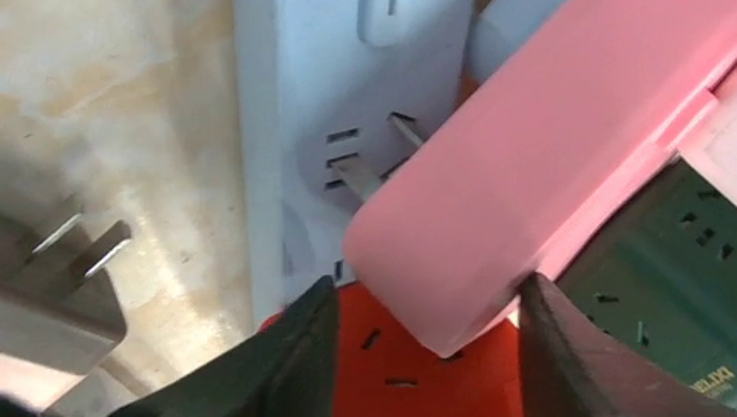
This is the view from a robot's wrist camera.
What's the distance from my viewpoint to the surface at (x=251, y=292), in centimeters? 19.9 cm from the camera.
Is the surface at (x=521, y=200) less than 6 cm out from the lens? Nope
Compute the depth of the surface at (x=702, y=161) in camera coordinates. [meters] Somewhere near 0.137 m.
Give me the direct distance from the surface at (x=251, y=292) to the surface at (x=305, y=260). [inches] The distance is about 1.8 in.
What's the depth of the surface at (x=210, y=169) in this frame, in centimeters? I'd estimate 16.4 cm.
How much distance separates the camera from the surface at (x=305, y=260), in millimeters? Looks like 160 mm.
